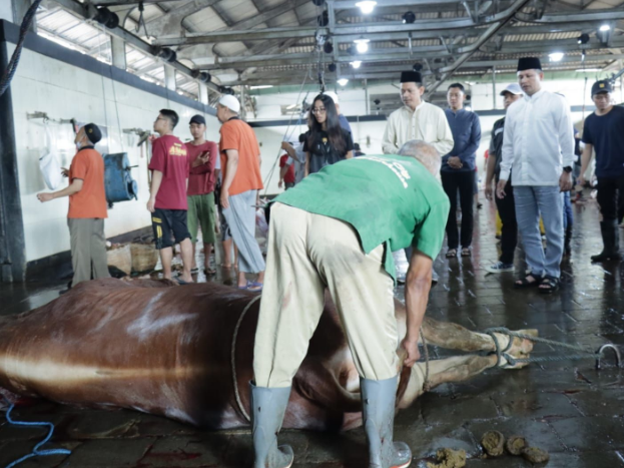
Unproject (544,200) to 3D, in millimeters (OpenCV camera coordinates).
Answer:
(2003, -285, 5109)

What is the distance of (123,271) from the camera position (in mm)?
7112

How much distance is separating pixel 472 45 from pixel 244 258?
1015cm

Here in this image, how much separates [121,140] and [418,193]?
8.99 metres

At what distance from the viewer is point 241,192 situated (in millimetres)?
5493

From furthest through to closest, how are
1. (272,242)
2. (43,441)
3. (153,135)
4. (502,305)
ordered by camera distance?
(153,135)
(502,305)
(43,441)
(272,242)

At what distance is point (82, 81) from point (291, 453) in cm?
778

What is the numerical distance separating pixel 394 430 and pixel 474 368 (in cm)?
66

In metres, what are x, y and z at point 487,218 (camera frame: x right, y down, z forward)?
(3.49, -0.30, 11.80)

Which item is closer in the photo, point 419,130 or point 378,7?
point 419,130

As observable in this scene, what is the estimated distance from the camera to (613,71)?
2274 cm

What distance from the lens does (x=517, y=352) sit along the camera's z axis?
3.30 m

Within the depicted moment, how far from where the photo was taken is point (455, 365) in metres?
2.97

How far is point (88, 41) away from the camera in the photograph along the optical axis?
1200cm

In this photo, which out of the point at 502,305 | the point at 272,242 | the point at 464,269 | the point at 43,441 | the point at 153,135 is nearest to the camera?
the point at 272,242

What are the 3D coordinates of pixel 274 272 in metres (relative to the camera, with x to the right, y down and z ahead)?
(-0.14, 0.14, 2.18)

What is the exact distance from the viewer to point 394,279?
7.19 ft

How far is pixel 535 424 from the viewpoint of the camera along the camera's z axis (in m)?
2.60

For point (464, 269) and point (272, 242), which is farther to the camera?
point (464, 269)

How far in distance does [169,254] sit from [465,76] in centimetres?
1968

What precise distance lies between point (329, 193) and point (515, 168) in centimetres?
358

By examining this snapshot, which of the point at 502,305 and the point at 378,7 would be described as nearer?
the point at 502,305

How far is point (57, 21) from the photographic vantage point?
10.5 metres
